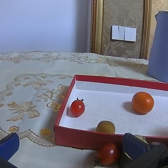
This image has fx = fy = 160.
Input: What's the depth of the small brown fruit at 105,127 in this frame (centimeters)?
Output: Somewhere near 20.8 centimeters.
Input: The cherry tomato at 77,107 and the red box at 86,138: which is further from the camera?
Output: The cherry tomato is deeper.
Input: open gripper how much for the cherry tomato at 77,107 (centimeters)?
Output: roughly 2.8 centimeters
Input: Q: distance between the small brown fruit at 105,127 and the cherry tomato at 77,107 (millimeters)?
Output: About 66 millimeters.
